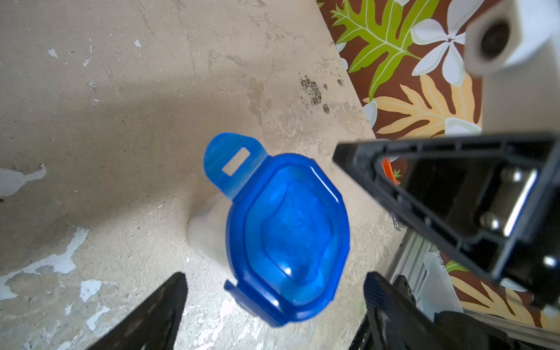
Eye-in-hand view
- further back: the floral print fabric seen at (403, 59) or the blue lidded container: The floral print fabric
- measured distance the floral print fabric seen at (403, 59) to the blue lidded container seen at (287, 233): 20 inches
